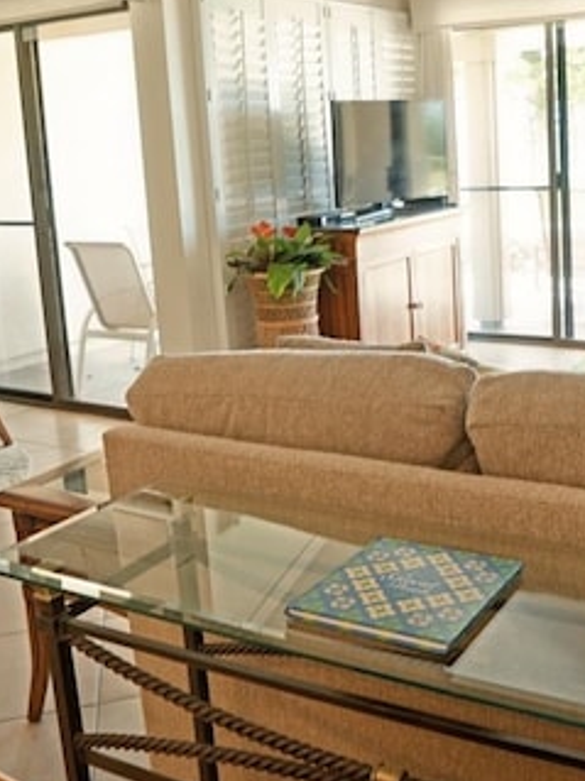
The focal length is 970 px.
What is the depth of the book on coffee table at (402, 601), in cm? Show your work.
Edges: (285, 613), (521, 565)
Physical size ≈ 33.0 cm
Size in the image = √((521 - 285)² + (613 - 565)²) = 241 px
Distance = focal length × physical size / size in the image = 970 × 33.0 / 241 = 132.8 cm
